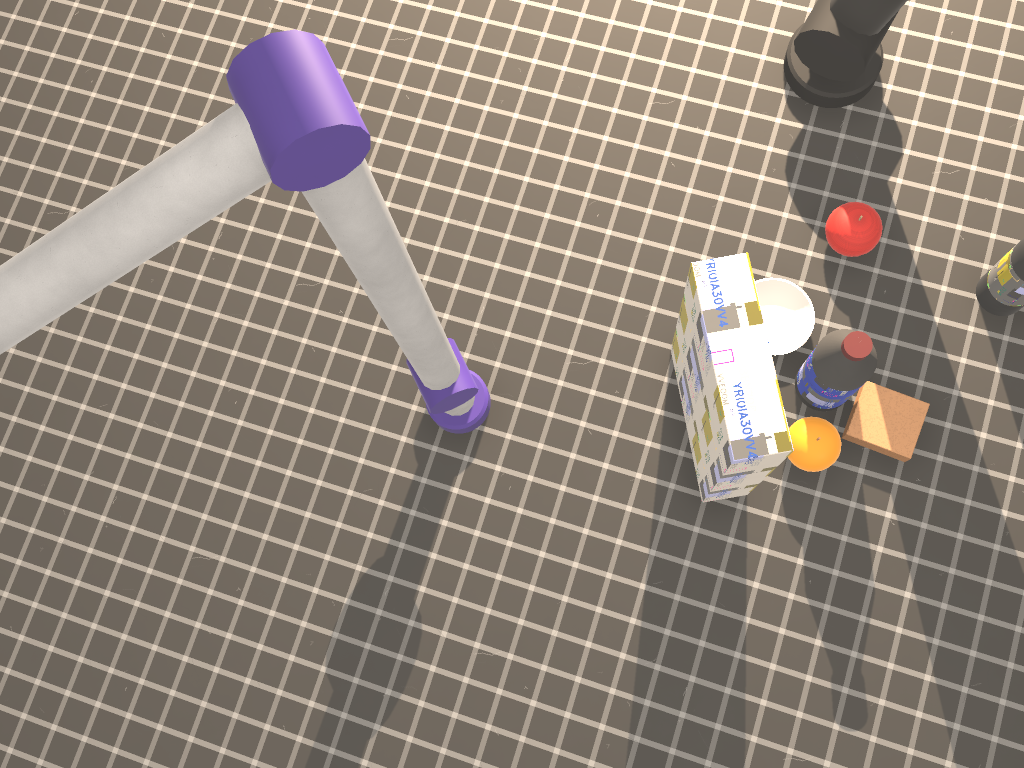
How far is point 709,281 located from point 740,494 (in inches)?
13.77

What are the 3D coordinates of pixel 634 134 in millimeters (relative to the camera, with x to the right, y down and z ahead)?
(164, -334, 1369)

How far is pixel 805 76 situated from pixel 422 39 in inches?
20.61

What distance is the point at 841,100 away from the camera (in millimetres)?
1329

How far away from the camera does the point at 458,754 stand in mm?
1206

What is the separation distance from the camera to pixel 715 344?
0.964m

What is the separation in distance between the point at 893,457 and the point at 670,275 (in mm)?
354

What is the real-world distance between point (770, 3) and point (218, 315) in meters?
0.859

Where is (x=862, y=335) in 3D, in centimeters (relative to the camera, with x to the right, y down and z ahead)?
(37.4, -5.2, 109.1)

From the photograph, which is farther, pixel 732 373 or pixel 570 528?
pixel 570 528

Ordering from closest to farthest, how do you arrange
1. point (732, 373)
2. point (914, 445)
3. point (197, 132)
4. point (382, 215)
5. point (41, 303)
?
point (197, 132)
point (41, 303)
point (382, 215)
point (732, 373)
point (914, 445)

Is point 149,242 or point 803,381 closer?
point 149,242

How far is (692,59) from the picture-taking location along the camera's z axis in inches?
54.59

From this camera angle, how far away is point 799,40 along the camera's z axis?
1.261 m

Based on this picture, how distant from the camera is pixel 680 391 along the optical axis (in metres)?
1.268

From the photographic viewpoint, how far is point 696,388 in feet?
3.640

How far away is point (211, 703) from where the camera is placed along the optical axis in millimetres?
1246
